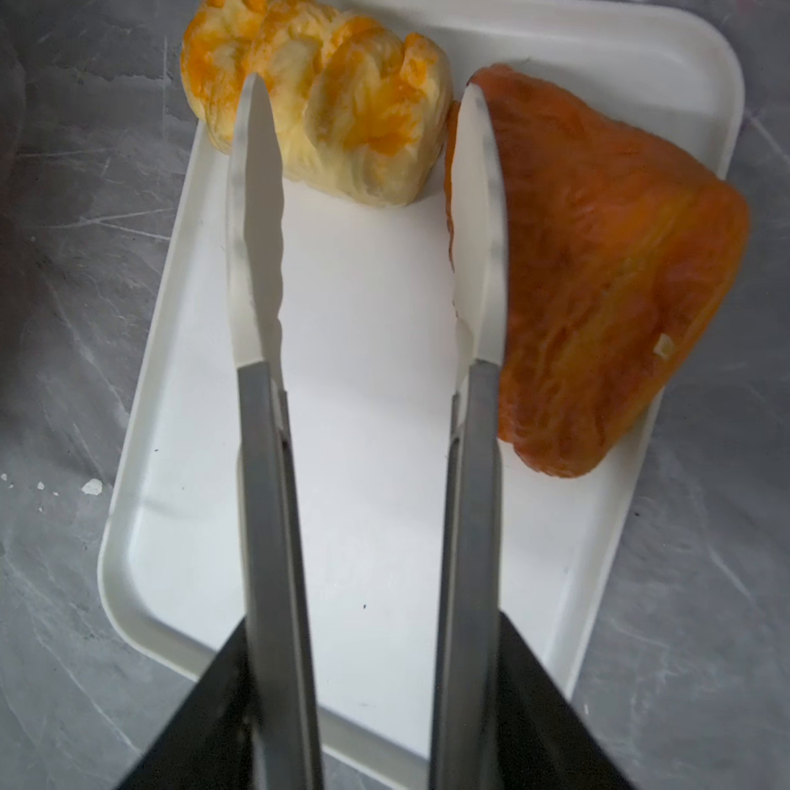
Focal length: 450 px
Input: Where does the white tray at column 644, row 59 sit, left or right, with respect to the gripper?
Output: right
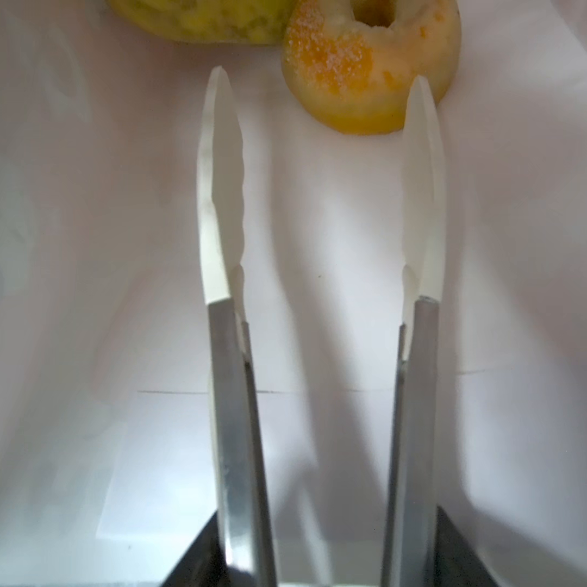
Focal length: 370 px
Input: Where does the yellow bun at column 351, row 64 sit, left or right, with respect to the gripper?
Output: right
